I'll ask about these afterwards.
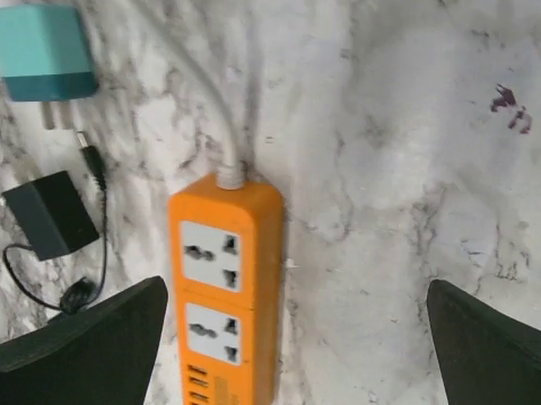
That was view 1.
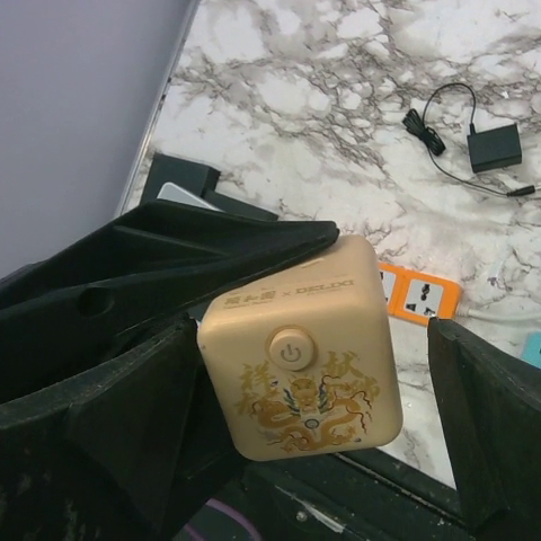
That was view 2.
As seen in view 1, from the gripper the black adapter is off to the left.
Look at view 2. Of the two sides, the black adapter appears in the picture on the right.
